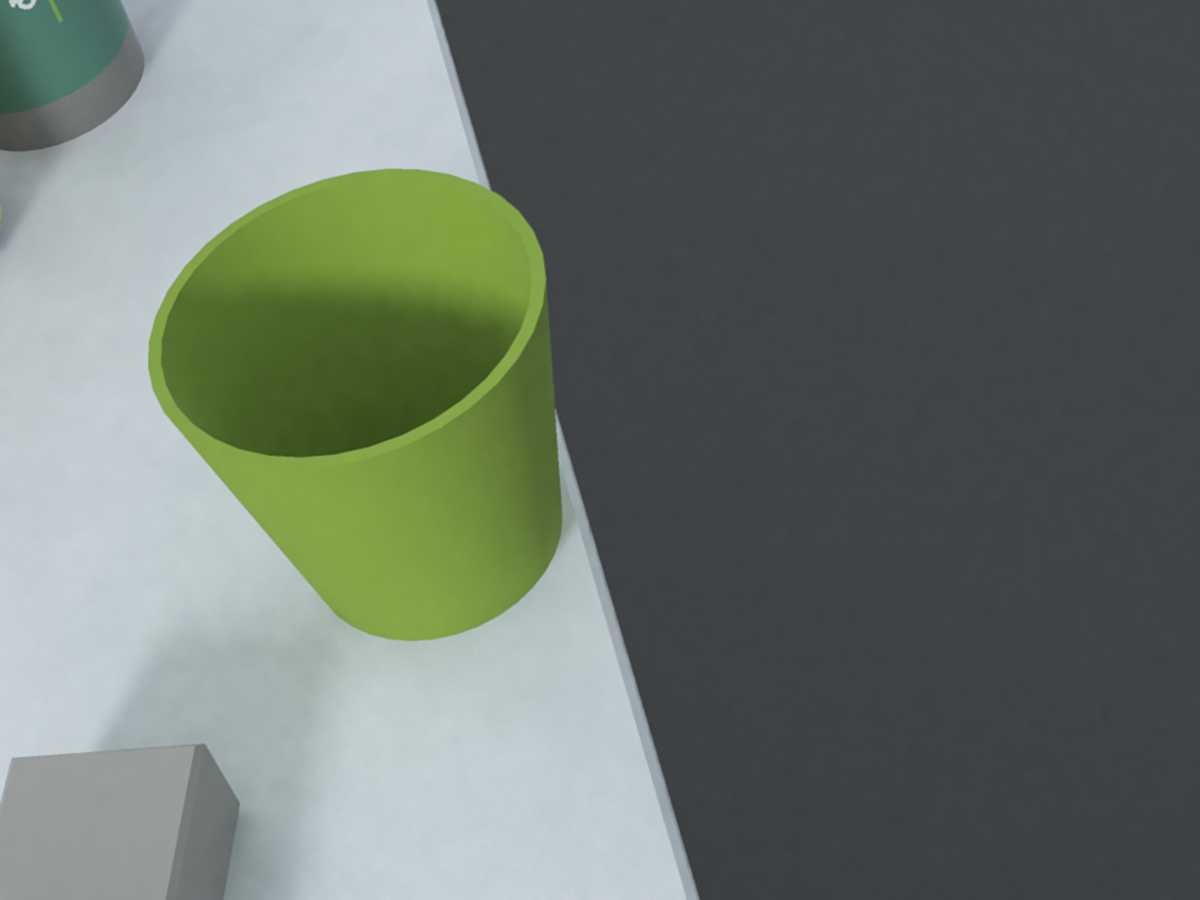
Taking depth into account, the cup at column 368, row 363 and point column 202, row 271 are 0.054 metres apart.
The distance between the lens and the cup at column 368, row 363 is 0.564 metres.
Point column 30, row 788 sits 0.505 metres from the camera.
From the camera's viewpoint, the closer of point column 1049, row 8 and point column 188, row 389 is point column 188, row 389.
